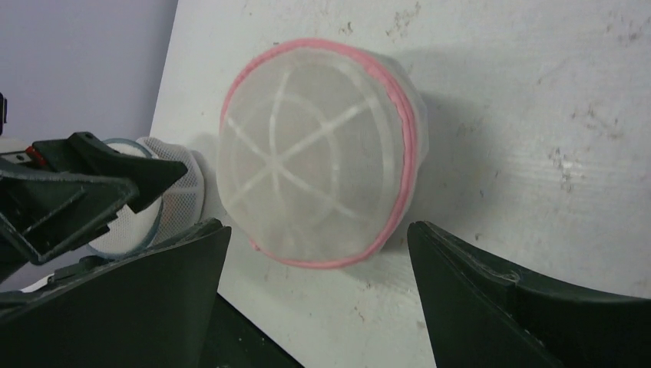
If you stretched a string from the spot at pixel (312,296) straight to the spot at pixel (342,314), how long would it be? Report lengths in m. 0.041 m.
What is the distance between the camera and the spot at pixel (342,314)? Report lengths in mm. 310 mm.
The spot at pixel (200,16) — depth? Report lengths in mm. 618 mm.
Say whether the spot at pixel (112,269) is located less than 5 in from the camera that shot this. Yes.
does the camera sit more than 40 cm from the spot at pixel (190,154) Yes.
